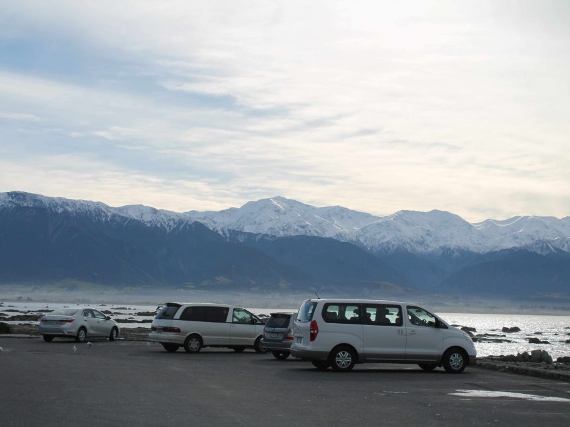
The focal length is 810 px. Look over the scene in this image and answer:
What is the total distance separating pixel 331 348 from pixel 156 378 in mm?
5267

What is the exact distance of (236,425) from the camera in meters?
12.7

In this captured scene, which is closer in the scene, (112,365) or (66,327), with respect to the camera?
(112,365)

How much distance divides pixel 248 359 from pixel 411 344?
756 centimetres

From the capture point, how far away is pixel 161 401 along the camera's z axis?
50.3ft

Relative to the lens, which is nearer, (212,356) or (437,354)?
(437,354)

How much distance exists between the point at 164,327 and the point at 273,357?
14.8 ft

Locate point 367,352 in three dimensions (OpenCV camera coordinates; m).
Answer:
(2.32, 3.90, 22.88)

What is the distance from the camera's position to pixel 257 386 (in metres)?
18.7

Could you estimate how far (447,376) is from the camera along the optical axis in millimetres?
22622

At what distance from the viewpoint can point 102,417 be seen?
1315 centimetres

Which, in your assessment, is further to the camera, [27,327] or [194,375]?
[27,327]

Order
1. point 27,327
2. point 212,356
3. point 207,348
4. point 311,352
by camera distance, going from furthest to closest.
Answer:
point 27,327, point 207,348, point 212,356, point 311,352

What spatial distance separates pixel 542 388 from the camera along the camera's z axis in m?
19.6

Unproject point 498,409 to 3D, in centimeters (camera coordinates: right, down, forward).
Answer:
(406, 371, 1546)

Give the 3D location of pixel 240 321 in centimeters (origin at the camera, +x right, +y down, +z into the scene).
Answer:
(-178, 431, 3258)

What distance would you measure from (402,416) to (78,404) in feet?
19.0

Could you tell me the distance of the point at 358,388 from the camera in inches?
735

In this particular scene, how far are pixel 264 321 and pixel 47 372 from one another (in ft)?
49.9

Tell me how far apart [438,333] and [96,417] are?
1291cm

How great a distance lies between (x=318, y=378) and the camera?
21.1 m

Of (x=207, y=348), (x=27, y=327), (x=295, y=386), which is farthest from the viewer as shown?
(x=27, y=327)

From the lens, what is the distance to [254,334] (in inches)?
1288
